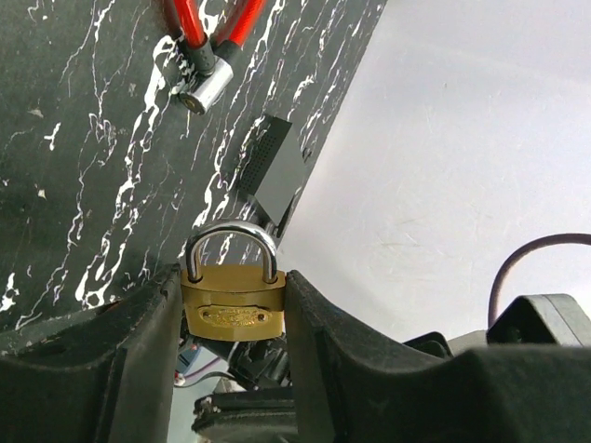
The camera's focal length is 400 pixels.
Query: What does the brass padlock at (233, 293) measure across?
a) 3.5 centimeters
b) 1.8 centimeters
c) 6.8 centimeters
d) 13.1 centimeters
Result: a)
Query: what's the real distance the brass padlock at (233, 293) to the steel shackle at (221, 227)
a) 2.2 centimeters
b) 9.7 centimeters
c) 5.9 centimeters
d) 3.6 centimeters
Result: a)
